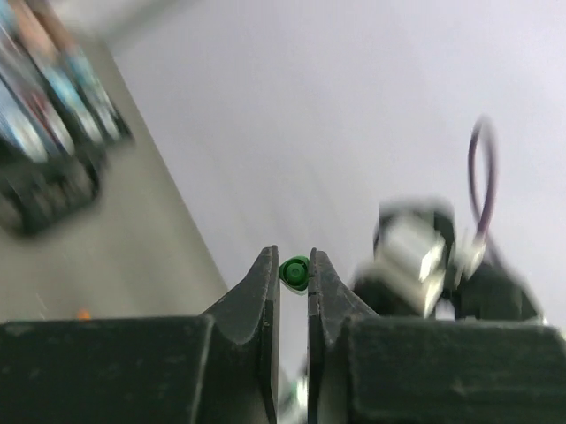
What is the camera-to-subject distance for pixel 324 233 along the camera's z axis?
2.400 feet

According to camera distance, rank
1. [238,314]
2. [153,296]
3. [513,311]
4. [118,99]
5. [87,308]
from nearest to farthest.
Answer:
[238,314] → [513,311] → [87,308] → [153,296] → [118,99]

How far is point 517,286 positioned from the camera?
0.35m

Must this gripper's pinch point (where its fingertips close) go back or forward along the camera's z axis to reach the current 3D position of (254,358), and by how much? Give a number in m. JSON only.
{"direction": "back", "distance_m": 0.081}

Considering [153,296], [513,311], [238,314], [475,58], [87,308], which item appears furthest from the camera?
[475,58]

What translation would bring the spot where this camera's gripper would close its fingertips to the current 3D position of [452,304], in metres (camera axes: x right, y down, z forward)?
(0.166, 0.074, 0.225)

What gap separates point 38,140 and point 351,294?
41.1 cm

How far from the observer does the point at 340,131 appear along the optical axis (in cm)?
70.0

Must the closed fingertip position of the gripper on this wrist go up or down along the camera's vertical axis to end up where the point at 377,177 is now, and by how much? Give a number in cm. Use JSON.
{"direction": "up", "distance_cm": 8.3}

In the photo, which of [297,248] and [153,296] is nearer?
[153,296]

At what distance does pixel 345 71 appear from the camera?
2.245 ft

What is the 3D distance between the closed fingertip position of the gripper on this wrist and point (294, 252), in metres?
0.60

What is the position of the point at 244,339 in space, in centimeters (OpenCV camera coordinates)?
(-0.6, 2.1, 6.3)

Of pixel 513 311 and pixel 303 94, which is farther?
pixel 303 94

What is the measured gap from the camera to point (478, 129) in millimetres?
654

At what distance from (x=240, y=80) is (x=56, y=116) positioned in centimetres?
36.5

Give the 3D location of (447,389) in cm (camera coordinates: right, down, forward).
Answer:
(1.3, 1.4, 3.0)

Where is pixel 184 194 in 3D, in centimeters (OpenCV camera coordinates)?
(-19.3, -3.4, 75.9)

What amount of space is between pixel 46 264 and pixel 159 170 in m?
0.33

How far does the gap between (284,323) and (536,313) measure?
508 mm

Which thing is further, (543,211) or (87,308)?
(543,211)

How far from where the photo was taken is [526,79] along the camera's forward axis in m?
0.63

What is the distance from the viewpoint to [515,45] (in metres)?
0.62

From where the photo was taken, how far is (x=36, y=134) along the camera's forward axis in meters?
0.40

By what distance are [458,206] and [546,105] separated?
0.724 feet

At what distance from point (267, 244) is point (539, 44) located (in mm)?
591

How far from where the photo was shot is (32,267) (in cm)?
38.2
